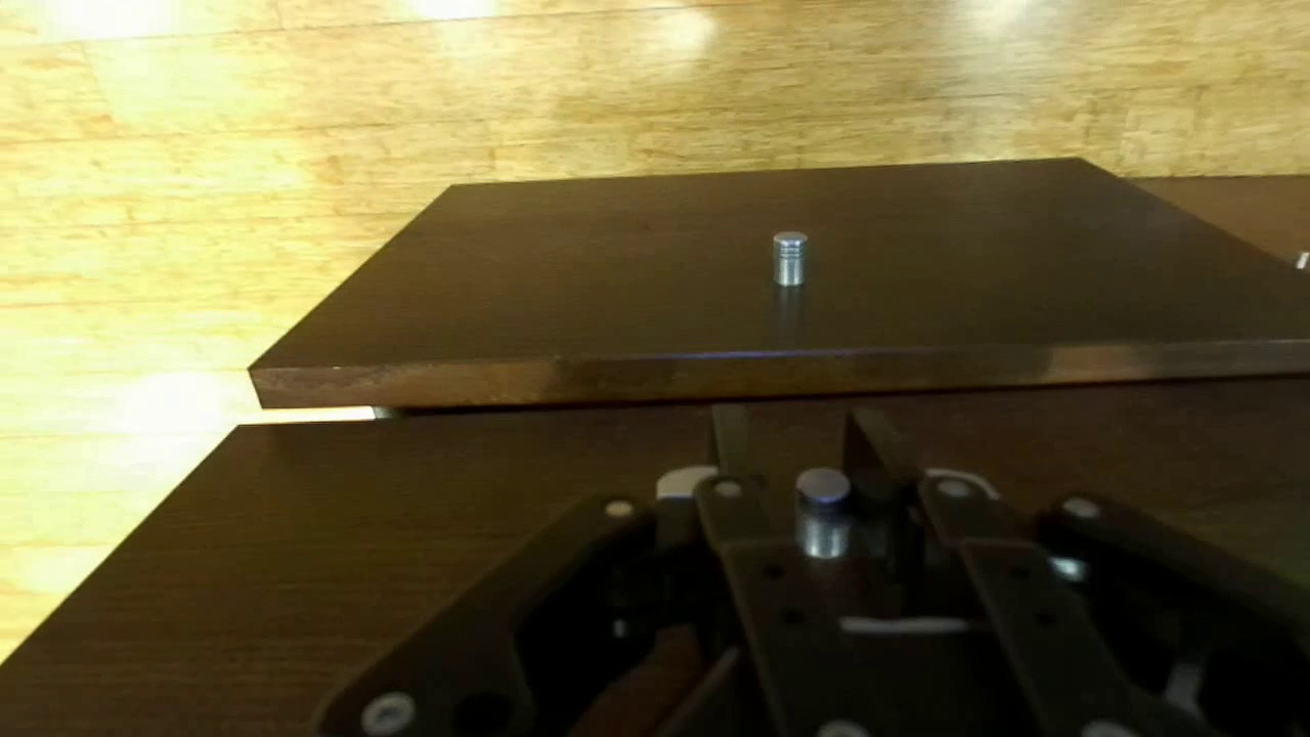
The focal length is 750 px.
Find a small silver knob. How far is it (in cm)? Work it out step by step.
Position in the image: (789, 242)
Edge pixels: (790, 231), (790, 286)
Apparent size = 286 - 231 = 55 px
Actual size ≈ 1.9 cm
Distance from the camera = focal length · actual size / apparent size = 750 · 1.9 / 55 = 25.9 cm
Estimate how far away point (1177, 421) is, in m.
0.206
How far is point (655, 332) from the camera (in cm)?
24.2
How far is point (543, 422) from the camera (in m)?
0.228
